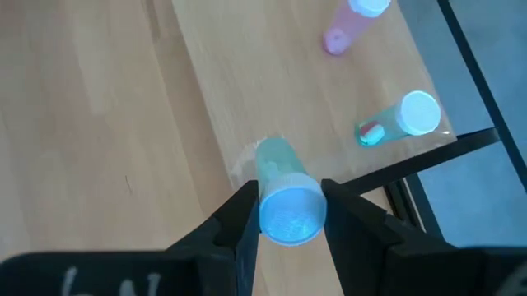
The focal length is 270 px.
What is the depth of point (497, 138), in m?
0.205
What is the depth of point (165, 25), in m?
0.364
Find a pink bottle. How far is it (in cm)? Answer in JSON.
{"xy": [357, 12], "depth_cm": 17.6}
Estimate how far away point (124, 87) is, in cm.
34.2
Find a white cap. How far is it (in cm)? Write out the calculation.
Location: (293, 204)
Endpoints: (293, 173), (293, 245)
Size in pixels = 245 - 173 = 72 px
Physical size ~ 2.6 cm
Distance from the camera = focal length * physical size / size in pixels = 270 * 2.6 / 72 = 9.8 cm
